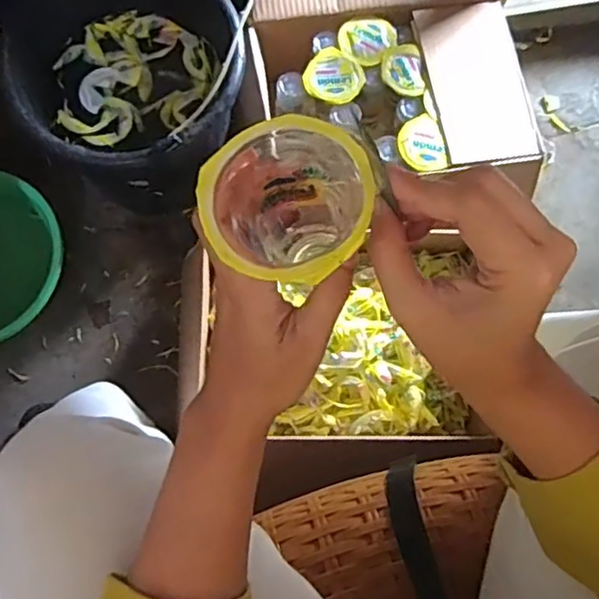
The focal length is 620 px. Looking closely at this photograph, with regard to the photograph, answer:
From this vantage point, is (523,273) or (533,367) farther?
(533,367)

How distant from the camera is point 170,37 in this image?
2.570 ft

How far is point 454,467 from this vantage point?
1.660ft

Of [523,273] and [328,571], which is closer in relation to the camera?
[523,273]

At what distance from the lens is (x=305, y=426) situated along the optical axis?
0.732m

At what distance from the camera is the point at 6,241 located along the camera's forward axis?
30.52 inches

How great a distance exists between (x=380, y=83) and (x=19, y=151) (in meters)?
0.481

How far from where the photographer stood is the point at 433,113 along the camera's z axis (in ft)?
2.550

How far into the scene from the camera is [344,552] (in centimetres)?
45.9

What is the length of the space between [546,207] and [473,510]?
546 mm

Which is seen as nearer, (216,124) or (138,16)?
(216,124)

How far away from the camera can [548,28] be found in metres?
0.942

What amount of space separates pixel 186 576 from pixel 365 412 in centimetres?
45.9

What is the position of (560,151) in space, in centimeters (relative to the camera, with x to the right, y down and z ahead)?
(38.3, -21.8, 91.2)

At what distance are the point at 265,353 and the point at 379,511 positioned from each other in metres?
0.240

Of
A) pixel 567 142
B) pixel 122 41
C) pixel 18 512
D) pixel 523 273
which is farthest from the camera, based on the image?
pixel 567 142

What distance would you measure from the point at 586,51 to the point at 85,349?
85.8 cm

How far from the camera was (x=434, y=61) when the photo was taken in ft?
2.625

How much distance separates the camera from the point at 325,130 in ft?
0.878

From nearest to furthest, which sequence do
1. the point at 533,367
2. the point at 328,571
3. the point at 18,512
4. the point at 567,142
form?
1. the point at 533,367
2. the point at 18,512
3. the point at 328,571
4. the point at 567,142

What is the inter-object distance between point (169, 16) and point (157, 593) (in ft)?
2.273

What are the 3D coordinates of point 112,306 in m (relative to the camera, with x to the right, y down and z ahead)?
(-0.254, 0.010, 0.841)

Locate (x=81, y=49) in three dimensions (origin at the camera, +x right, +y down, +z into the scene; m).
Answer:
(-0.271, -0.311, 0.773)
